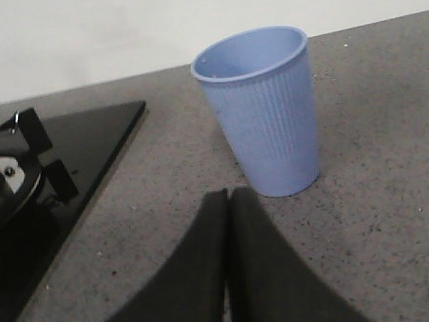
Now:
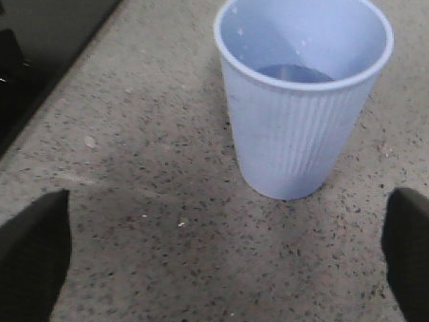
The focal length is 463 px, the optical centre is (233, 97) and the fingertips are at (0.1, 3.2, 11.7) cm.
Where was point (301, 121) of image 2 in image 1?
[265, 104]
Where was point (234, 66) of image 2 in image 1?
[206, 81]
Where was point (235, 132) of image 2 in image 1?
[233, 145]
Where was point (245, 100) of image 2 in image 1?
[224, 107]
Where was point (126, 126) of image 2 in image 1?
[159, 188]
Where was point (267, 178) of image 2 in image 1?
[267, 174]
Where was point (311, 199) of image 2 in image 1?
[311, 188]
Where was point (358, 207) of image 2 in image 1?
[348, 182]
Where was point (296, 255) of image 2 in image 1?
[307, 224]
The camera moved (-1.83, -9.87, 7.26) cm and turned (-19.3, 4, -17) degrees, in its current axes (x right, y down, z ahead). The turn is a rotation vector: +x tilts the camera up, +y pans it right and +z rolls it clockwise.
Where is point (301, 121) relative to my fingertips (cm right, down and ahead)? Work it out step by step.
In image 1: (265, 104)
Lens distortion: small
Without the rotation = (265, 104) rotated by (19.3, -4, 17) degrees = (254, -50)
Disparity in y = -50 - 121 = -171 px
Pixels from centre = -50 - 97 = -147 px
Depth = (focal length * move down - pixels from centre * move ahead) / disparity = (463 * (-9.87) - (-147) * 7.26) / (-171) = (-4569.81 - (-1067.22)) / (-171) = -3502.59 / (-171) = 20.5 cm
Right of the camera = (x - centre x) * depth / focal length = (301 - 233) * 20.5 / 463 = 3.0 cm
Down from the camera = (y - centre y) * depth / focal length = (121 - 97) * 20.5 / 463 = 1.1 cm
From the fingertips = (right, down, depth) - fingertips = (3.0, 1.1, 20.5) - (0.1, 3.2, 11.7) = (2.9, -2.1, 8.8) cm
Would closing now pinch that exact spot? no
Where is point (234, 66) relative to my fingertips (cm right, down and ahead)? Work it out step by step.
In image 1: (206, 81)
Lens distortion: small
Without the rotation = (206, 81) rotated by (19.3, -4, 17) degrees = (201, -95)
Disparity in y = -95 - 66 = -161 px
Pixels from centre = -95 - 97 = -192 px
Depth = (focal length * move down - pixels from centre * move ahead) / disparity = (463 * (-9.87) - (-192) * 7.26) / (-161) = (-4569.81 - (-1393.92)) / (-161) = -3175.89 / (-161) = 19.7 cm
Right of the camera = (x - centre x) * depth / focal length = (234 - 233) * 19.7 / 463 = 0.0 cm
Down from the camera = (y - centre y) * depth / focal length = (66 - 97) * 19.7 / 463 = -1.3 cm
From the fingertips = (right, down, depth) - fingertips = (0.0, -1.3, 19.7) - (0.1, 3.2, 11.7) = (-0.1, -4.5, 8.0) cm
Would closing now pinch that exact spot? no
